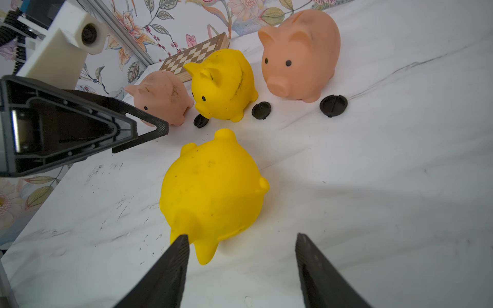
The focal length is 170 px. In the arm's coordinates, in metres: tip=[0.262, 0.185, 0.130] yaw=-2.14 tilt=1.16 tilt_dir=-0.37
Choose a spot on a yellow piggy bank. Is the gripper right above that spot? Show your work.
Yellow piggy bank: at (223, 84)
Spot straight below the gripper: (288, 267)
Offset right in the image ≈ -0.045 m
Offset up in the image ≈ 0.212 m
Image right, in the arm's axes = (cos(yaw), sin(yaw)) = (cos(-2.14), sin(-2.14)) = (-0.539, -0.842)
Image up, in the arm's axes = (-sin(yaw), cos(yaw)) = (0.842, -0.539)
Move = offset right × image right + offset up × image up = -0.045 × (-0.539, -0.842) + 0.212 × (0.842, -0.539) = (0.203, -0.076) m
Target = tip + move = (0.262, 0.185) + (0.203, -0.076) = (0.465, 0.109) m
Distance to move = √(0.203² + (-0.076)²) = 0.217 m
Lined up (within 0.02 m)? 0.217 ≥ 0.02, so no
